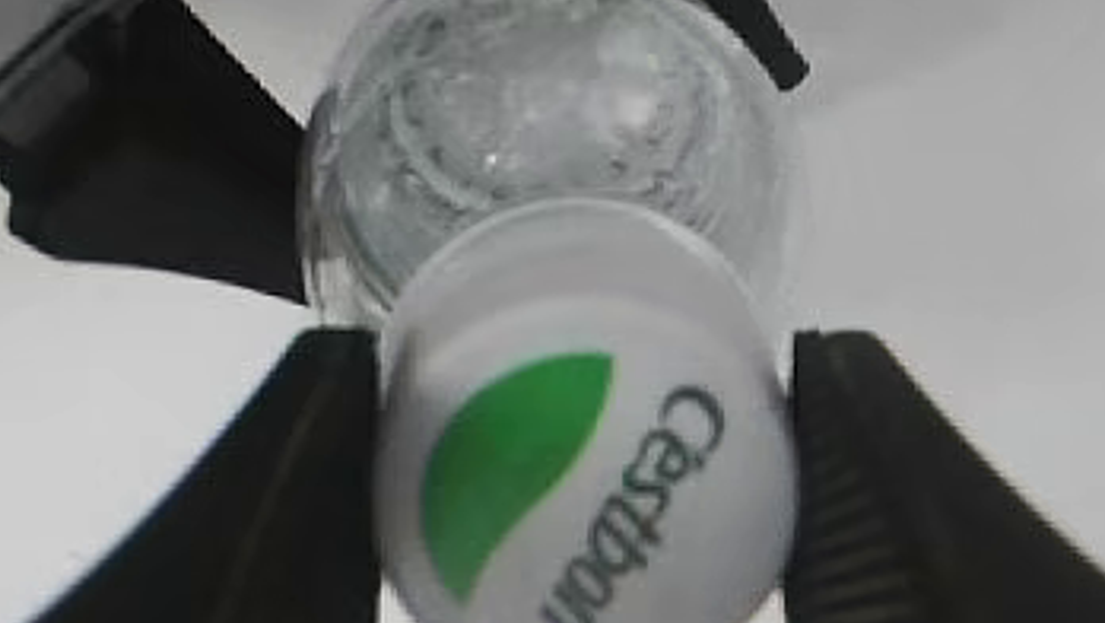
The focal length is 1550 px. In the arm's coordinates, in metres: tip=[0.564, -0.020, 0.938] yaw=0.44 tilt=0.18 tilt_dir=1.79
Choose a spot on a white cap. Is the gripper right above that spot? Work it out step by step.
White cap: at (582, 494)
Going straight down, the gripper lands at: (589, 450)
Error right in the image ≈ -0.002 m
Error up in the image ≈ 0.003 m
Image right, in the arm's axes = (cos(yaw), sin(yaw)) = (cos(0.44), sin(0.44)) = (0.905, 0.426)
Image up, in the arm's axes = (-sin(yaw), cos(yaw)) = (-0.426, 0.905)
Move = error right × image right + error up × image up = -0.002 × (0.905, 0.426) + 0.003 × (-0.426, 0.905) = (-0.003, 0.002) m
New position = tip + move = (0.564, -0.020) + (-0.003, 0.002) = (0.561, -0.018) m
Distance to move = √((-0.003)² + 0.002²) = 0.004 m
Lined up (within 0.02 m)? 0.004 < 0.02, so yes
